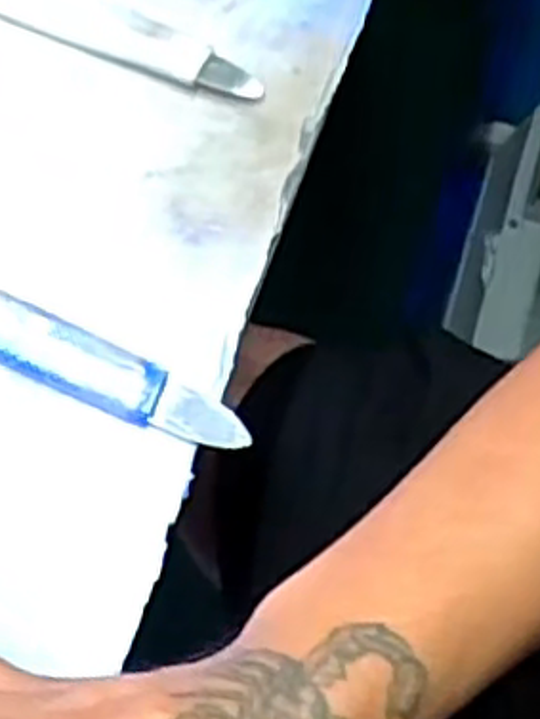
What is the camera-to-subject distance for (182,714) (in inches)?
11.22

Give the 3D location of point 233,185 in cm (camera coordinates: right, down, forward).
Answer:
(-1.7, -7.8, 52.1)

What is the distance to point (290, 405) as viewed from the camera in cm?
64.2

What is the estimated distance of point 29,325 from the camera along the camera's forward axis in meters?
0.470

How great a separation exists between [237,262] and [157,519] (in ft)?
0.392

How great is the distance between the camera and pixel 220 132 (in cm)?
53.1

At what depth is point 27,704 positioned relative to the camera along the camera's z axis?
0.965ft

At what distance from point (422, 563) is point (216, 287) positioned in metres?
0.202

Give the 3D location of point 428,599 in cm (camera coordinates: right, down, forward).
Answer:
(4.3, 6.7, 32.3)

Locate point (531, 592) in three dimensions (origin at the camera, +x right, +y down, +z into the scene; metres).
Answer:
(0.073, 0.066, 0.331)

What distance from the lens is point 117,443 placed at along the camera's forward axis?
0.469 metres

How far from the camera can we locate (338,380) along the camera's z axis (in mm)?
656

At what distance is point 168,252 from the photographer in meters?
0.508

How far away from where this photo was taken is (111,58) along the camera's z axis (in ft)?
1.743

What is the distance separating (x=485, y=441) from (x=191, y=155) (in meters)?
0.224

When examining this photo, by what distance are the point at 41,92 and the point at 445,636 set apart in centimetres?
32.6

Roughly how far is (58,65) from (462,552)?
316 millimetres
